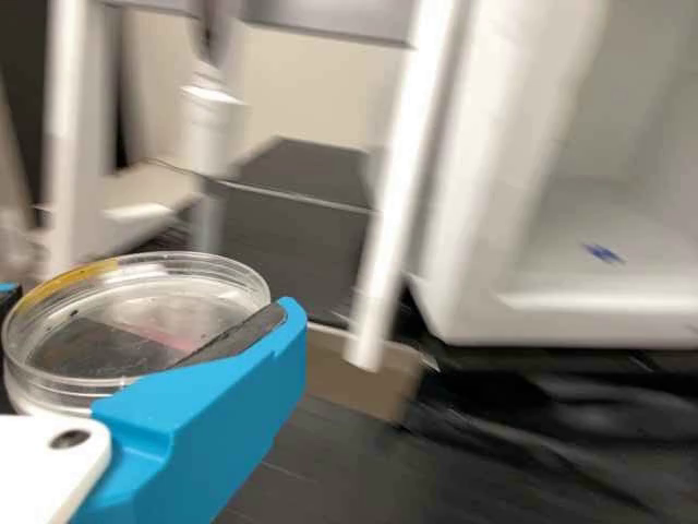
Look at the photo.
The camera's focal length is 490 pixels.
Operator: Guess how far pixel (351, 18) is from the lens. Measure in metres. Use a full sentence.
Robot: In this image, the depth of pixel (351, 18) is roughly 0.29 m.
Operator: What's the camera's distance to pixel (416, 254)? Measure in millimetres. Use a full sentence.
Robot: From where the picture was taken, pixel (416, 254) is about 363 mm away.
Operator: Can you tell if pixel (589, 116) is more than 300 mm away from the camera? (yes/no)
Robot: Yes
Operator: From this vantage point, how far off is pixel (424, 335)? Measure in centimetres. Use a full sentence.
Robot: Pixel (424, 335) appears at a camera distance of 38 cm.
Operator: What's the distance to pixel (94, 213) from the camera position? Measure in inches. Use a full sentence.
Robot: Pixel (94, 213) lies at roughly 17 in from the camera.
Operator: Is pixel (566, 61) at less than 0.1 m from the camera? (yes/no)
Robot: No
